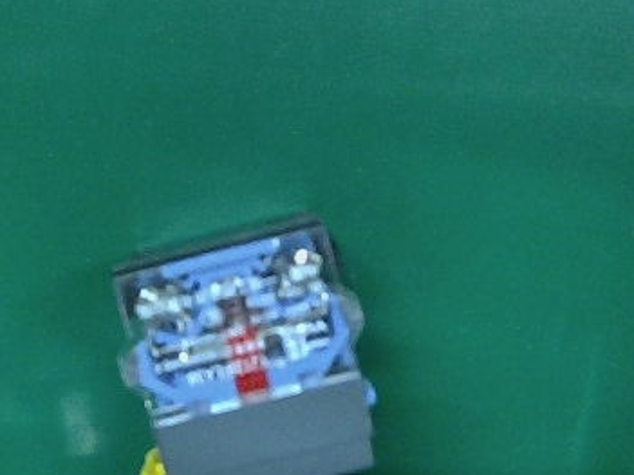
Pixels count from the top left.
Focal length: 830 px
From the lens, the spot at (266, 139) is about 142mm away.
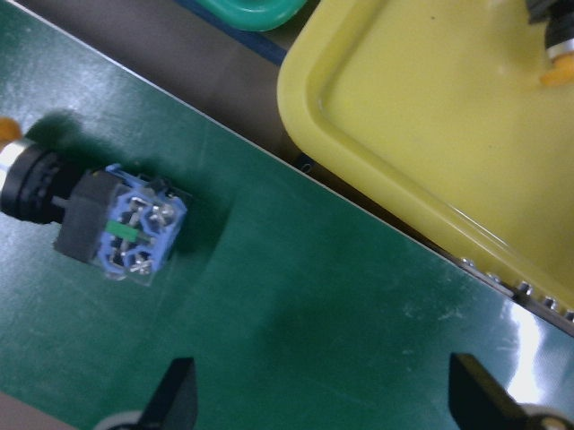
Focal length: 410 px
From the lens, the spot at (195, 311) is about 179mm away.
